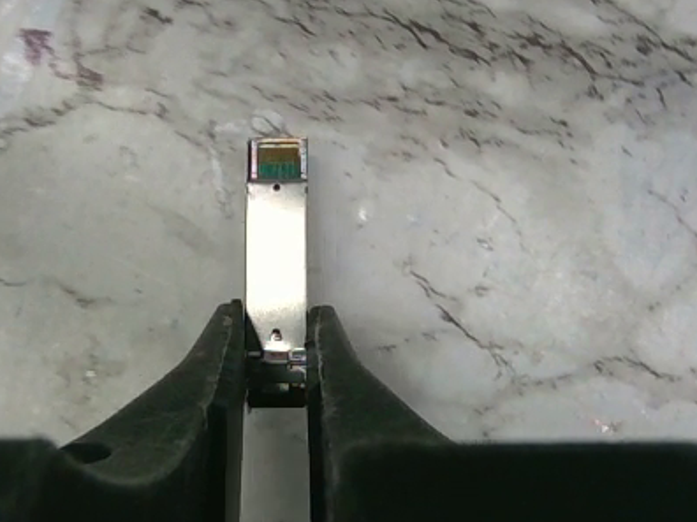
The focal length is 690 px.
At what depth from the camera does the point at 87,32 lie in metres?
0.166

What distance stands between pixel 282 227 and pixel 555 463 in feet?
0.377

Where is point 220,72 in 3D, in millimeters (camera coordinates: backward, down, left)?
(-167, -46, 31)

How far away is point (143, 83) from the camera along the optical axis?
0.546ft

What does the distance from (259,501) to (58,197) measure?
8.8cm

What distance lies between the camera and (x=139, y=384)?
6.46 inches

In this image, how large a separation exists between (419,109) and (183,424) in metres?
0.107

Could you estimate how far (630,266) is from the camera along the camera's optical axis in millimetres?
167

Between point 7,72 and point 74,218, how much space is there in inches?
1.61

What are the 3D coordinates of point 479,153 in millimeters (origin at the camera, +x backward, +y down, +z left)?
(-167, -26, -31)

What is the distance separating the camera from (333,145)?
167mm

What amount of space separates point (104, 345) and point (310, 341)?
6.0 centimetres

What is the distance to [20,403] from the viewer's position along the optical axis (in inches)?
6.43

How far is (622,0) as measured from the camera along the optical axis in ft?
0.554

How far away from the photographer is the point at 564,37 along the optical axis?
6.63 inches

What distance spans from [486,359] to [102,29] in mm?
124

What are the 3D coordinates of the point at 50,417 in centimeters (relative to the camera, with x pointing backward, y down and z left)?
(-16.3, 3.8, 7.2)

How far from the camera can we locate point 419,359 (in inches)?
6.51
